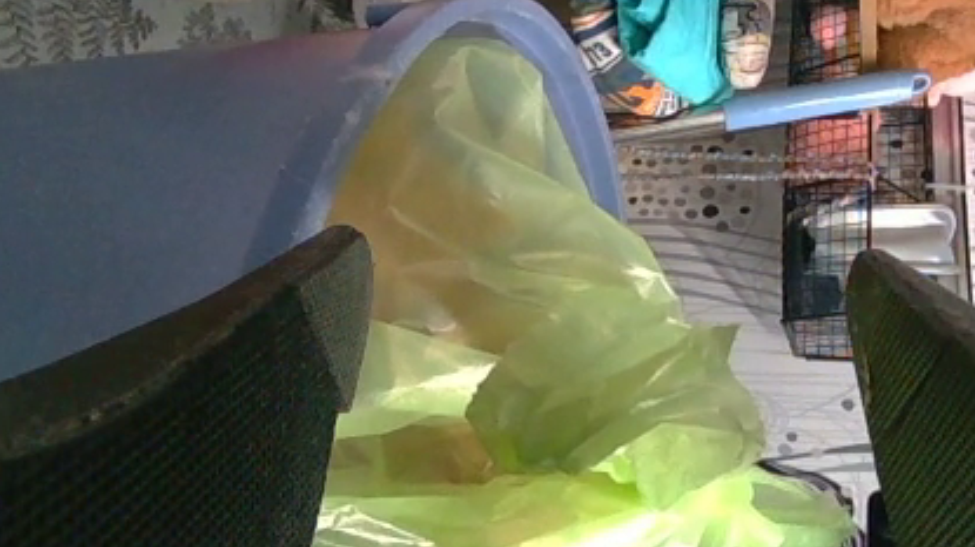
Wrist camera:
### Is the bag at [548, 491] left or right of the robot hand?
left

### Depth estimate for the bag at [548, 491], please. Give it in mm.
185 mm

